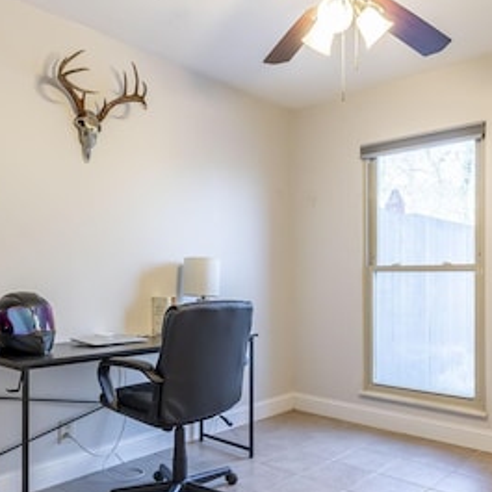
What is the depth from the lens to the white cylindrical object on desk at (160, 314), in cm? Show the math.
Edges: (158, 296), (158, 336)
True size across the line of sight ≈ 23.7 cm
Size in pixels = 336 − 296 = 40 px
Focal length ≈ 520 px
Depth = focal length × true size ÷ size in pixels = 520 × 23.7 ÷ 40 = 308.1 cm
